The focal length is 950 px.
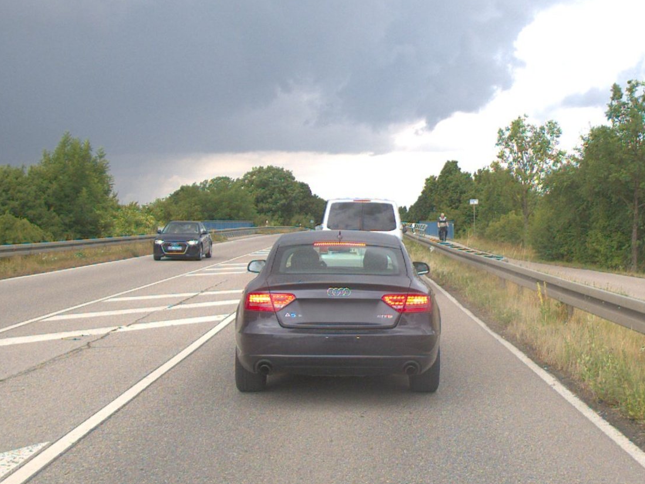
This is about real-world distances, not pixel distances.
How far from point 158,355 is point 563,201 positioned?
27860 millimetres

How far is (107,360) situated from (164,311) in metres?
5.64

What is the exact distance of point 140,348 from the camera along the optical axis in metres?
11.4

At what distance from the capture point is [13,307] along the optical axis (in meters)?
16.7

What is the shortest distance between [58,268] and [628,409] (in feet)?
77.2

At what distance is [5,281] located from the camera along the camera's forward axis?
77.5 feet

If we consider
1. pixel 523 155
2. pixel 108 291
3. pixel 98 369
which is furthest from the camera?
pixel 523 155

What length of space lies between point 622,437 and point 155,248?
37.2 meters

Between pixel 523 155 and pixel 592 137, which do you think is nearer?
pixel 592 137

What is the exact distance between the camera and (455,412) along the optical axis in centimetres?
757

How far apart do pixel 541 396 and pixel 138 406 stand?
3428 mm

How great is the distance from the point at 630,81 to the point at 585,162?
2.96 metres

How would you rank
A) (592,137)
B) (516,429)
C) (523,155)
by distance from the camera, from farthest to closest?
(523,155)
(592,137)
(516,429)

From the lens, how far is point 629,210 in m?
30.7

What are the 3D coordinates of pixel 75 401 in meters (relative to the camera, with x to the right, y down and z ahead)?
(-2.06, 1.27, 8.13)

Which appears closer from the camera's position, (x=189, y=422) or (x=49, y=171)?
(x=189, y=422)

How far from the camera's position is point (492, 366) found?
32.6 feet

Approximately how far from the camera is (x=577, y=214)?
34703 mm

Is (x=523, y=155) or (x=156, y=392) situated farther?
(x=523, y=155)

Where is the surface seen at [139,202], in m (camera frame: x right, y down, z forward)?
(-11.25, -2.30, 59.41)

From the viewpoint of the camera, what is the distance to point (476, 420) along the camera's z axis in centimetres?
728

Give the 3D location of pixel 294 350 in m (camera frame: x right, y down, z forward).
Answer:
(-0.22, 0.83, 7.61)

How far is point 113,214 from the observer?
53466mm
